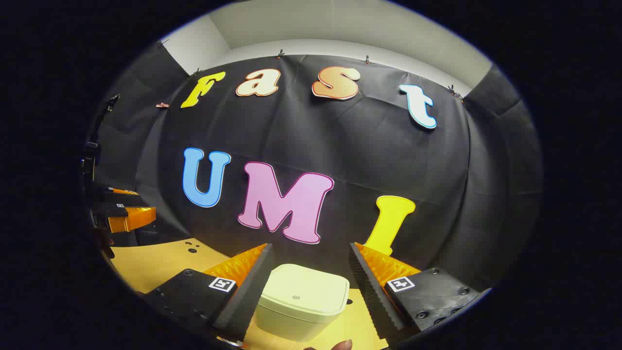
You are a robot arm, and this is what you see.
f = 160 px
Input: If I'm looking through this camera, how far away is the surface at (272, 108)? Roughly is fine.
Output: around 23 in
Input: Quick one: depth of the surface at (322, 85)? Roughly is fine.
Output: around 22 in
Input: How far are the surface at (278, 218) and the surface at (272, 108) from each other? Roughly is fine.
Output: around 20 in
Input: Tell me the distance between the camera and the surface at (236, 247). Roughly is fine.
Output: around 25 in
Input: distance from camera to the surface at (431, 239)? Roughly is fine.
Output: around 19 in
Input: From the camera, how far is the surface at (278, 218)? Roughly is fine.
Output: around 22 in
Input: Estimate depth: the surface at (241, 100). Roughly is fine.
Output: around 23 in
